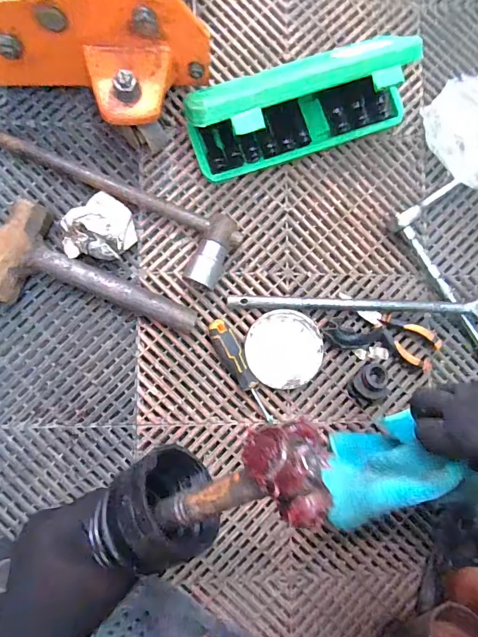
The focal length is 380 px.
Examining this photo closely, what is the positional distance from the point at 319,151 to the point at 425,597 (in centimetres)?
61.1

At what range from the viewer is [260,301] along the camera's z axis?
0.497 meters

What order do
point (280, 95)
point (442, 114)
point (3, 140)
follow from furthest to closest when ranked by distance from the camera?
point (442, 114)
point (3, 140)
point (280, 95)

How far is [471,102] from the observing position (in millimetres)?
519

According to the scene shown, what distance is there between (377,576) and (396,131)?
0.616 metres

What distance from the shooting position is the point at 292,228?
527 mm

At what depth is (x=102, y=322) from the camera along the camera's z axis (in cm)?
50.0

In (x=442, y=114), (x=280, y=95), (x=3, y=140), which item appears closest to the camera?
(x=280, y=95)

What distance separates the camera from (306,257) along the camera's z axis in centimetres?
52.4

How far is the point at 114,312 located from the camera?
504 millimetres

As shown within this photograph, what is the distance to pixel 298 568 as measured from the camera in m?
0.494

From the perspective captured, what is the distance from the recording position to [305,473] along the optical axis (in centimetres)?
19.9

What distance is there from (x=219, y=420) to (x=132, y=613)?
22.9 cm

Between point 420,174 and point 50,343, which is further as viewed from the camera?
point 420,174

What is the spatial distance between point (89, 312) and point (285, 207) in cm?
30.1

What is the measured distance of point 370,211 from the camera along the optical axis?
536mm

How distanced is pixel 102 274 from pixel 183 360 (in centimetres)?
15.1

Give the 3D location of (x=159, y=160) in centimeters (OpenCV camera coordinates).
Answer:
(-10.9, -21.6, 51.8)

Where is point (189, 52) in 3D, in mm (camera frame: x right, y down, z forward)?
(-58, -317, 451)

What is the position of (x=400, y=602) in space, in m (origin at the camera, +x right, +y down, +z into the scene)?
(0.216, 0.378, 0.504)

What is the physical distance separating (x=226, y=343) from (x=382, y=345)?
22.2 cm

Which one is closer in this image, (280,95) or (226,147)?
(280,95)

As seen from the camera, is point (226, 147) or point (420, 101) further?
point (420, 101)
